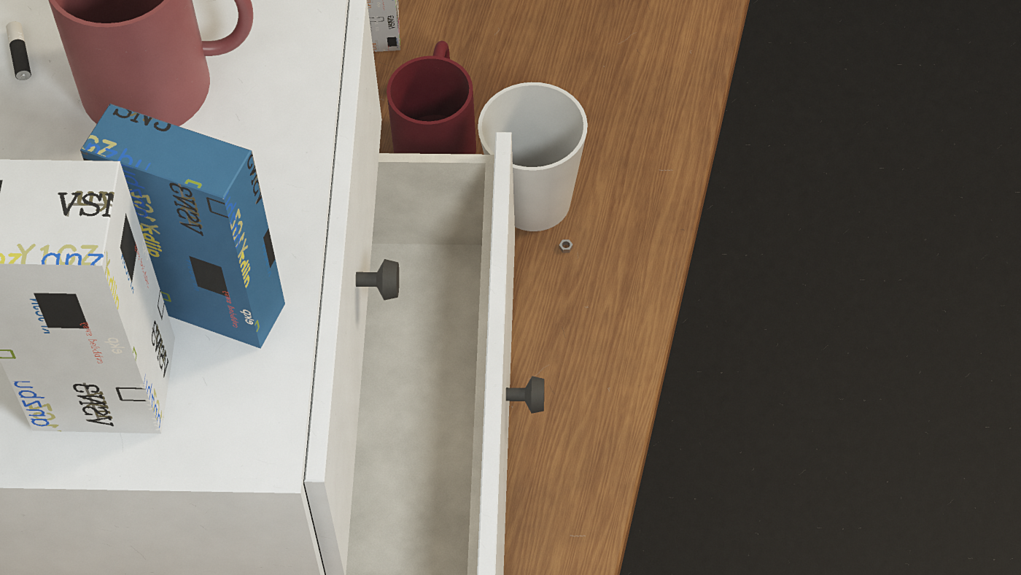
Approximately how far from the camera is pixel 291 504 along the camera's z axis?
1.205m

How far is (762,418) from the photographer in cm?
250.9

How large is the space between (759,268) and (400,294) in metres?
1.079

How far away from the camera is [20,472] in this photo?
1.203 meters

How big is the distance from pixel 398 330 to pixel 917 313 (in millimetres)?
1147

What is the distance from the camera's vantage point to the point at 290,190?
130.8cm

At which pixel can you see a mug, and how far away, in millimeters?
[432, 101], 1715 millimeters

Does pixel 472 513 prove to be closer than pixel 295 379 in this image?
No

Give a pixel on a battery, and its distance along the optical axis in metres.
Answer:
(18, 50), 1.360 metres

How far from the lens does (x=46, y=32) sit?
1381mm

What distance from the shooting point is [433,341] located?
1603 millimetres

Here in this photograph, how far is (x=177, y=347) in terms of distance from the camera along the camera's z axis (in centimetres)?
124.7

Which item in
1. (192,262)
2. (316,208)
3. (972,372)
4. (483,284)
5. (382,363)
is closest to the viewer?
(192,262)

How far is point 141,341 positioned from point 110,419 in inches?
2.80

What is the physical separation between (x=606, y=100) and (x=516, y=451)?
0.345m

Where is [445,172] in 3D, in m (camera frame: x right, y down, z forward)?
(-0.050, -0.088, 1.566)

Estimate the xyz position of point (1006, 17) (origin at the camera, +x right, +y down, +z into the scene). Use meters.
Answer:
(0.689, -0.375, 2.836)

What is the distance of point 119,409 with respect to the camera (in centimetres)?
119.1
